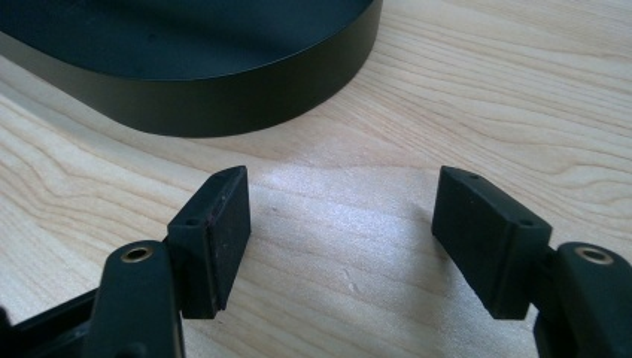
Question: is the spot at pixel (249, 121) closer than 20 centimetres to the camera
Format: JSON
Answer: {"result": true}

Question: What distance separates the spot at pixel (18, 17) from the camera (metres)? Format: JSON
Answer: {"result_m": 0.154}

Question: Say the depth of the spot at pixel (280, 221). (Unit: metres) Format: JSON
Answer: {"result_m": 0.106}

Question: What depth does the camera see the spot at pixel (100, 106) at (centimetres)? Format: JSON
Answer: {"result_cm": 12.0}

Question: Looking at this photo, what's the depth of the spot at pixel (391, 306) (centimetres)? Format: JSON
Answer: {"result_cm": 9.4}

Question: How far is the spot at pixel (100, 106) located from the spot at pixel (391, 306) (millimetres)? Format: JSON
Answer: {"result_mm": 123}

